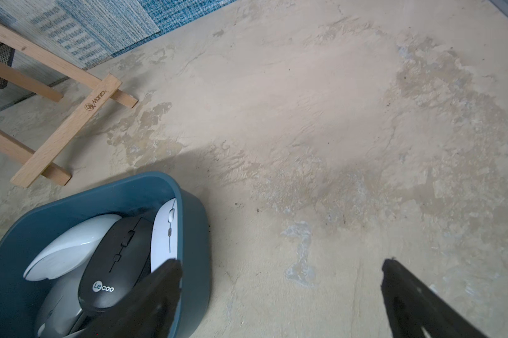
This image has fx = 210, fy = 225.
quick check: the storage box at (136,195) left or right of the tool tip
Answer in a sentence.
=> To line up with the storage box at (136,195), the gripper must shift left.
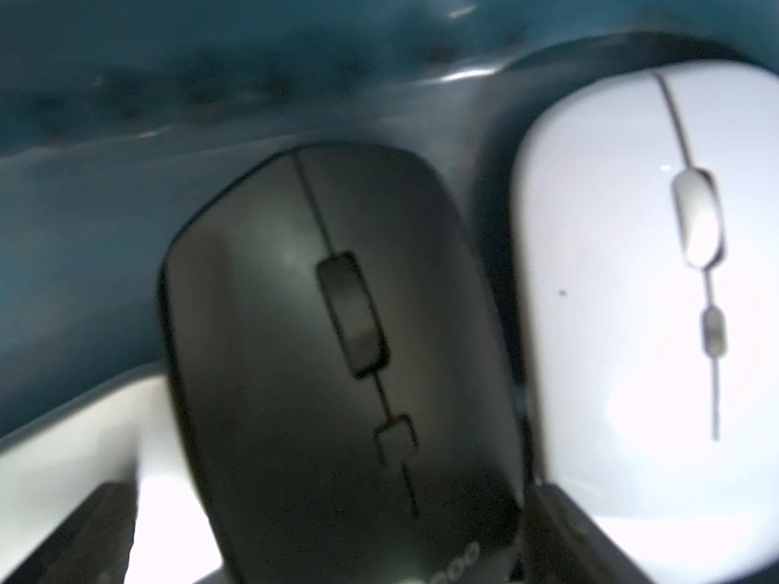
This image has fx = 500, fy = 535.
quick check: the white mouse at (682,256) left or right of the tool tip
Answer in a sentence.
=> To line up with the white mouse at (682,256), the gripper must shift right.
